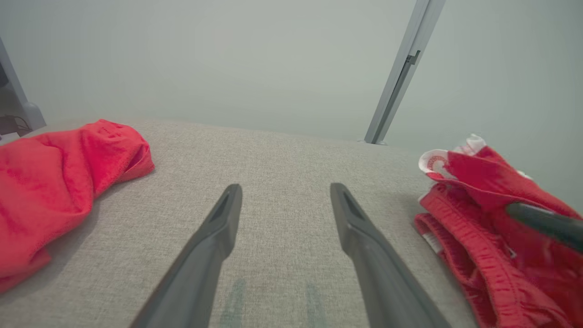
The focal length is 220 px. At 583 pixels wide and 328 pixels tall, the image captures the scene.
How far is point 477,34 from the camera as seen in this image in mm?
540

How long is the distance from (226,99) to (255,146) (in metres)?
0.362

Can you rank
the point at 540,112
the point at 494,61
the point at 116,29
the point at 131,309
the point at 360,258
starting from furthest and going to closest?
the point at 540,112, the point at 494,61, the point at 116,29, the point at 131,309, the point at 360,258

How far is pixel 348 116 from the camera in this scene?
64.8 centimetres

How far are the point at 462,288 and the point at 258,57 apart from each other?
0.579 m

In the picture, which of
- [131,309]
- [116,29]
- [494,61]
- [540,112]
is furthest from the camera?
[540,112]

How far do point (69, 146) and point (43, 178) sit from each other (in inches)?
1.51

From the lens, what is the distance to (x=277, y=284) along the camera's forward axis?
151 mm

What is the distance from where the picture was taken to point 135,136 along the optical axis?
22.9 cm

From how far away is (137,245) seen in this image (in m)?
0.157

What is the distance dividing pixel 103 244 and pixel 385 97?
0.672m

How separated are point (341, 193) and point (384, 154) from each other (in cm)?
28.7

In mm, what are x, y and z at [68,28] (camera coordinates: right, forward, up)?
(-523, 483, 343)

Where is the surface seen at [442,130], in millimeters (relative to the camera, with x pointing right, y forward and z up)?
(475, 693, 139)

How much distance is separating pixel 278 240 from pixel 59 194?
0.160 metres

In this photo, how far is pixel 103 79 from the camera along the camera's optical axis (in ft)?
1.818

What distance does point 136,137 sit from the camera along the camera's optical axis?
0.227 m

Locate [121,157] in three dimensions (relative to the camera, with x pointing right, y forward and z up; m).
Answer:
(-0.152, 0.195, 0.015)

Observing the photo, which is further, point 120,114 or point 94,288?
point 120,114

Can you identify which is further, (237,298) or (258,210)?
(258,210)

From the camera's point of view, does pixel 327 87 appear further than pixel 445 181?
Yes

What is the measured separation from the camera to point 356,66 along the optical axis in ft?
1.874

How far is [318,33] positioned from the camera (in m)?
0.524
